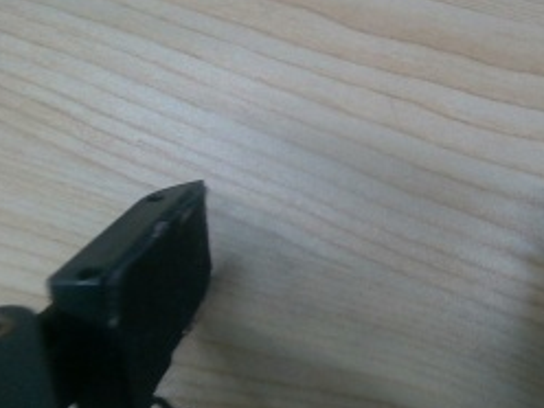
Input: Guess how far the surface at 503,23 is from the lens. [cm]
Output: 13 centimeters
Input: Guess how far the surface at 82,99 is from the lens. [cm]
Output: 14 centimeters
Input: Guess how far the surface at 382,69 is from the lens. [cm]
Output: 13 centimeters
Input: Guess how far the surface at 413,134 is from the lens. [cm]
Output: 12 centimeters
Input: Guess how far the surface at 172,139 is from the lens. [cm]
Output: 13 centimeters
